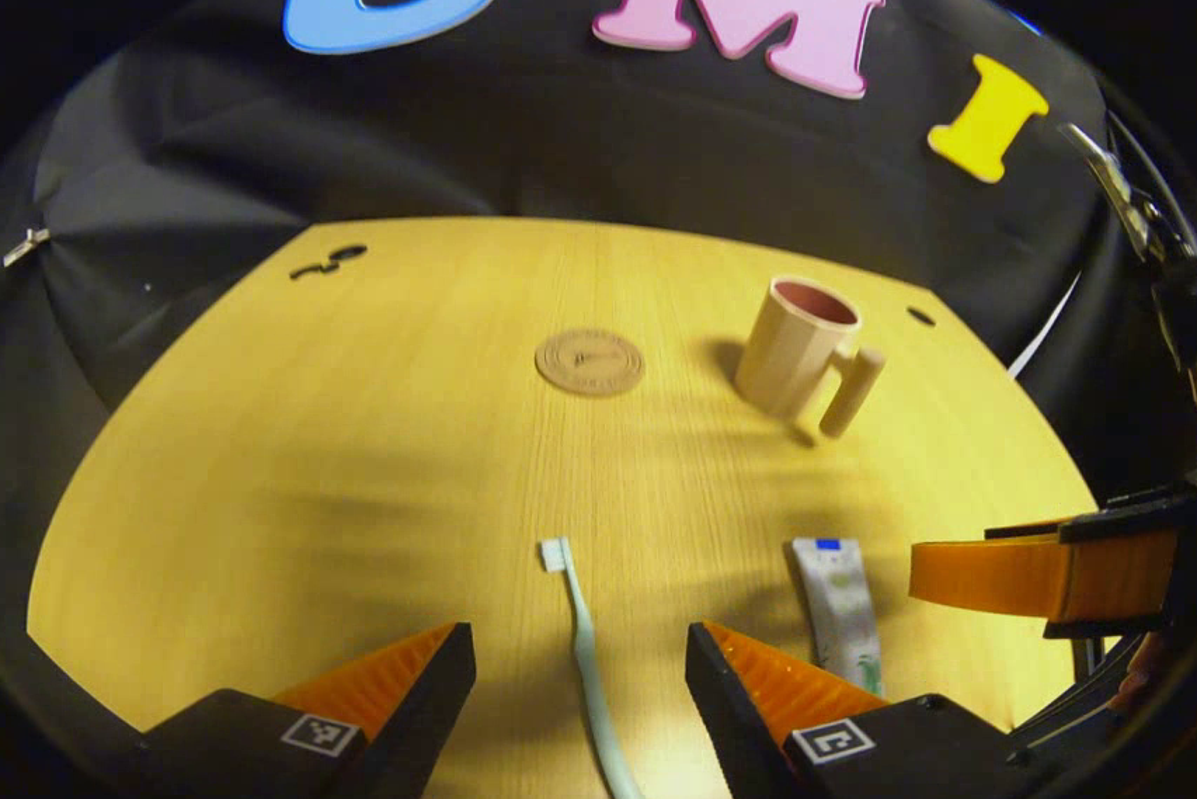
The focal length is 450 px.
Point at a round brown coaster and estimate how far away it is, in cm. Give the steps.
Location: (590, 364)
Edges: (533, 362), (643, 362)
Apparent size = 643 - 533 = 110 px
Real size ≈ 9.4 cm
Distance from the camera = focal length · real size / apparent size = 450 · 9.4 / 110 = 38.5 cm
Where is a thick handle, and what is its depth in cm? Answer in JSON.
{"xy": [853, 391], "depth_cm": 26.2}
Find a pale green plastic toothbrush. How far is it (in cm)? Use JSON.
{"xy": [590, 677], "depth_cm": 19.5}
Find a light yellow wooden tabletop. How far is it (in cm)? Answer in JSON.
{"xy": [323, 480], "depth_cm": 26.6}
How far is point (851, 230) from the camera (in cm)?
57.8
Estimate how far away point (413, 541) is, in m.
0.245
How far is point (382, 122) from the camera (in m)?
0.420
